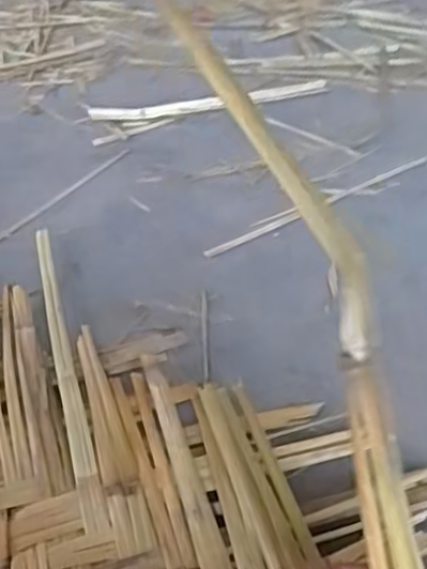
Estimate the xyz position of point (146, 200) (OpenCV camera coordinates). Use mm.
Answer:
(-69, -85, 773)

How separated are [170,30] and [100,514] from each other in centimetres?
85.7

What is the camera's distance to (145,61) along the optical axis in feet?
3.470

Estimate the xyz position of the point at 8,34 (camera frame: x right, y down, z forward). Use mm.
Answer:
(-302, -364, 1127)

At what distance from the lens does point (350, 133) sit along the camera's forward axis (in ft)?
2.718

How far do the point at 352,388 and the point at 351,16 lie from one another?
2.763ft

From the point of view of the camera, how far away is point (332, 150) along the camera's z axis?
0.797 metres

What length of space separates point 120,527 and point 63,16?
0.912 meters

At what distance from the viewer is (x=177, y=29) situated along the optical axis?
1132 mm

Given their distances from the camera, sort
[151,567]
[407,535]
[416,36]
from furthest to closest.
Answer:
1. [416,36]
2. [151,567]
3. [407,535]

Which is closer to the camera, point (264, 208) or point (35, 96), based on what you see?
point (264, 208)

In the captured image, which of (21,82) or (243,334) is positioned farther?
(21,82)

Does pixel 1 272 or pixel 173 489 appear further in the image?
pixel 1 272

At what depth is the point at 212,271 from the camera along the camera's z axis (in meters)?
0.661

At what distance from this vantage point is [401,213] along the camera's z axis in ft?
2.280

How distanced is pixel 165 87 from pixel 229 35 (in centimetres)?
21.6

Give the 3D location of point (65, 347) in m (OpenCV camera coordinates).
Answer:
(-0.112, 0.048, 0.556)

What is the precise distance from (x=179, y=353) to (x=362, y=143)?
0.350 meters

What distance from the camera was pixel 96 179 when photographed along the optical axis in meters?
0.815

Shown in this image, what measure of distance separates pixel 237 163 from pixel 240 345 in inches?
10.53

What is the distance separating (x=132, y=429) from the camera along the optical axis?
498 millimetres

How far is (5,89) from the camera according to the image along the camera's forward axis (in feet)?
3.314

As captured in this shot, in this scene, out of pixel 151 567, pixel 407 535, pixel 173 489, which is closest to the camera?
pixel 407 535
